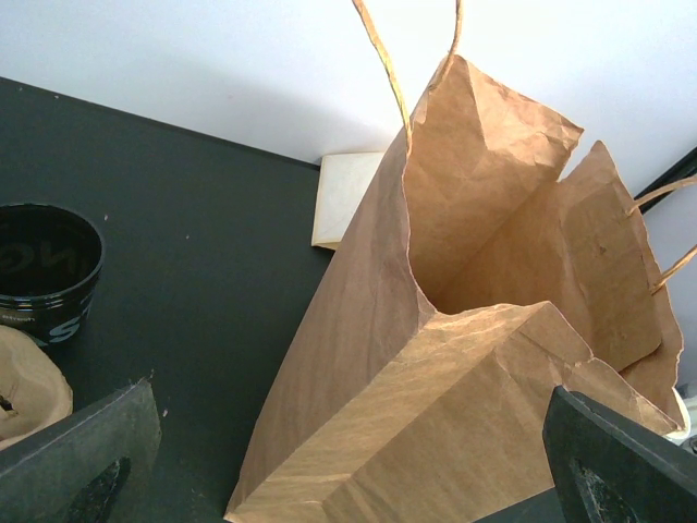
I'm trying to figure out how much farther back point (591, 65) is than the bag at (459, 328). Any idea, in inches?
about 19.2 inches
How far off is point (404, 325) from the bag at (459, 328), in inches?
about 0.7 inches
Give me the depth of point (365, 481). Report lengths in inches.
about 11.0 inches
